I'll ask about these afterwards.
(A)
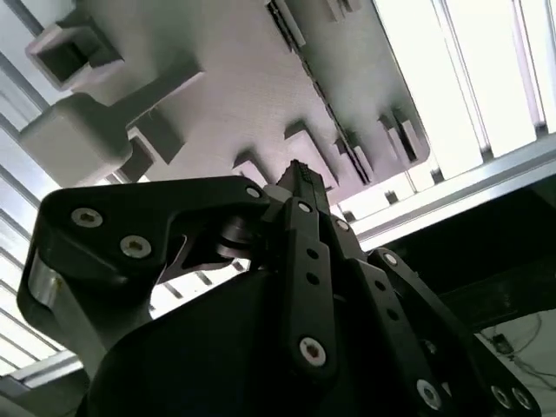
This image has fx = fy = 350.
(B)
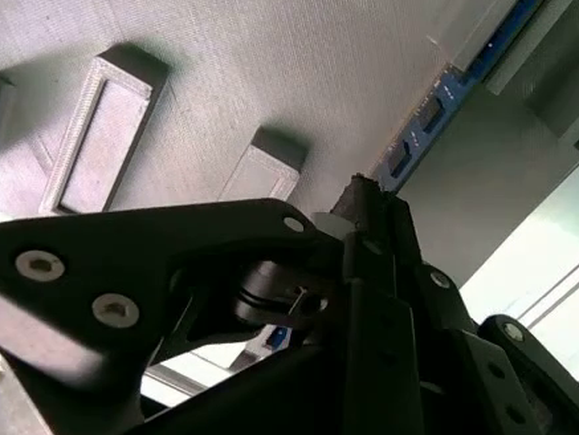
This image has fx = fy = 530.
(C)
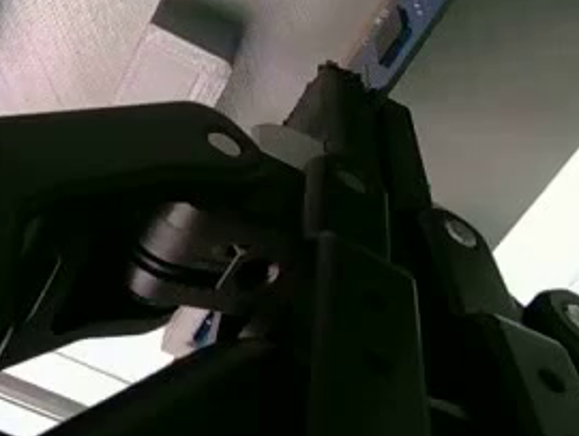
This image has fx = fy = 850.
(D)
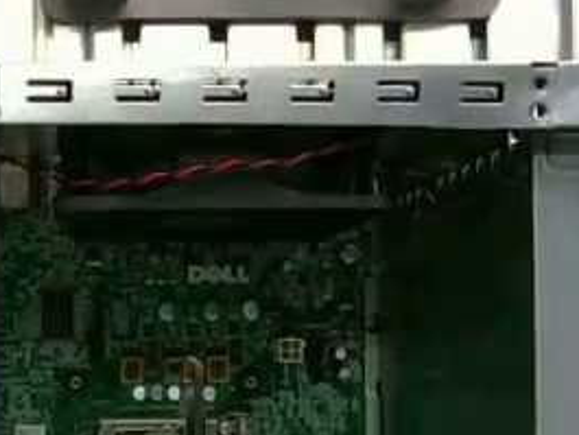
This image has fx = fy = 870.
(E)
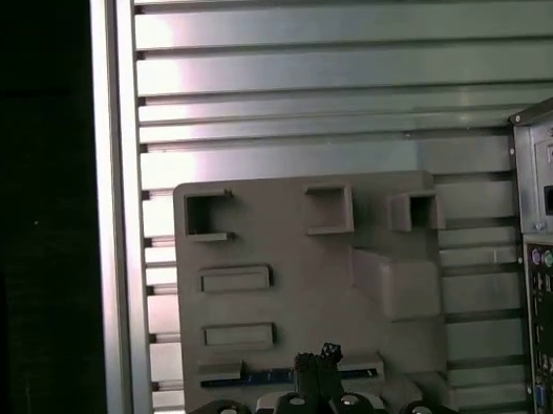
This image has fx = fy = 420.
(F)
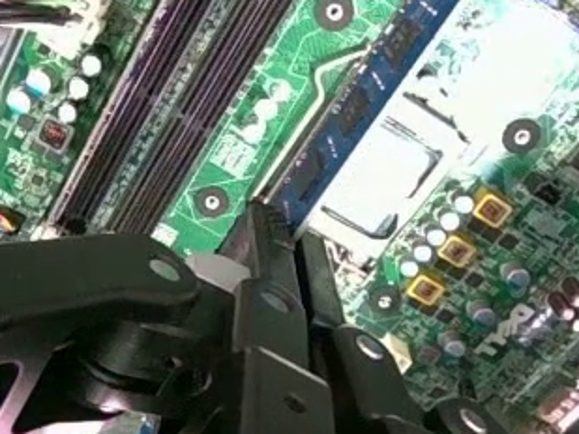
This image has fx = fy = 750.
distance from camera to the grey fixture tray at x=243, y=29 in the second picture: 15.1 cm
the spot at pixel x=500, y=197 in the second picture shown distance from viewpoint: 16.8 cm
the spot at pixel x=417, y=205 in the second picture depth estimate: 17.1 cm
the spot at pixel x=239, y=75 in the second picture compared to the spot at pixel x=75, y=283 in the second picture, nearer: The spot at pixel x=75, y=283 in the second picture
